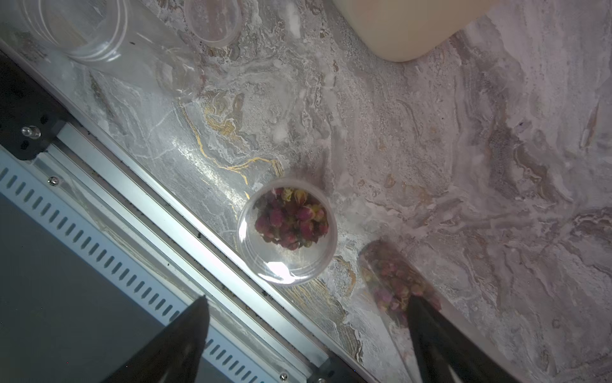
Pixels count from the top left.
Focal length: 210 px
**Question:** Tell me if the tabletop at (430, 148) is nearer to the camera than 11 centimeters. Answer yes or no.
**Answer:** No

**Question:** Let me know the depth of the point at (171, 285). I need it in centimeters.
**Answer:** Approx. 26.7 centimeters

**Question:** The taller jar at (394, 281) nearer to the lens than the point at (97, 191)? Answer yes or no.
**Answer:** Yes

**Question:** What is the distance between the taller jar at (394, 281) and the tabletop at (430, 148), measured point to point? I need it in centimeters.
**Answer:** Approx. 15.1 centimeters

